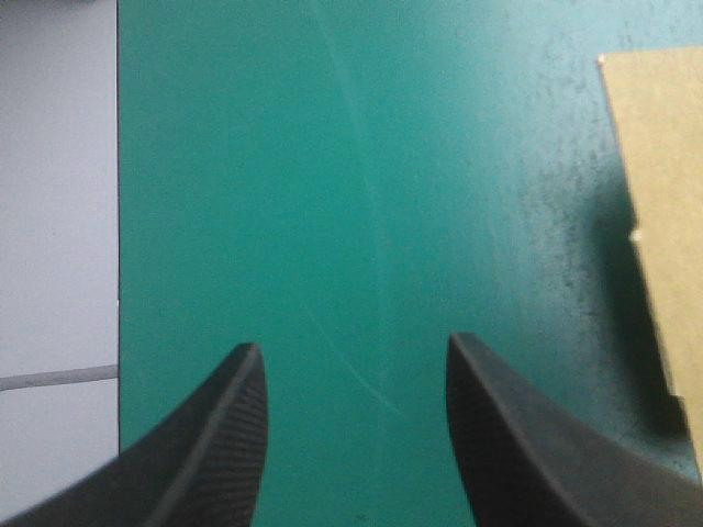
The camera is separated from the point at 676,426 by 10.5in.
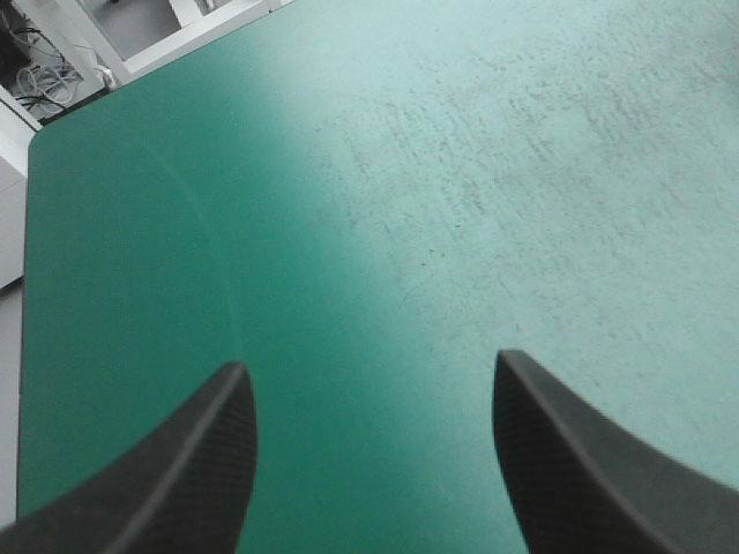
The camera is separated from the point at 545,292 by 16.2in.
